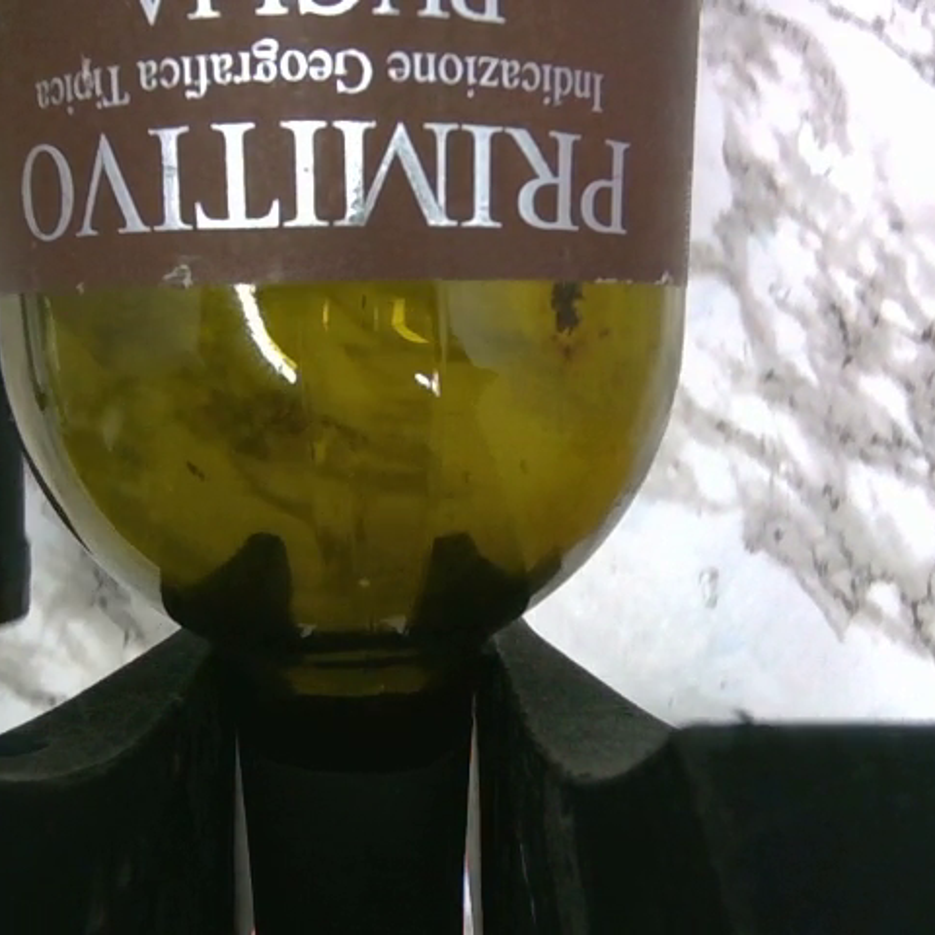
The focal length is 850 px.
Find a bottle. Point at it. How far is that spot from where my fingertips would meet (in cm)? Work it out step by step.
Where the fingertips would meet: pixel (370, 580), depth ≈ 14.9 cm
Bottle: pixel (336, 199), depth ≈ 7.3 cm
Forward = object depth - fingertip depth = 7.3 - 14.9 = -7.6 cm
Right of the fingertips ≈ 0.0 cm
Down from the fingertips ≈ -4.2 cm
Straight-line distance = sqrt(forward^2 + right^2 + down^2) = sqrt((-7.6)^2 + 0.0^2 + (-4.2)^2) = 8.7 cm
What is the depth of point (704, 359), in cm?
25.8
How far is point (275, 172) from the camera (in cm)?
7.2
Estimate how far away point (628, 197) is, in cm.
8.4
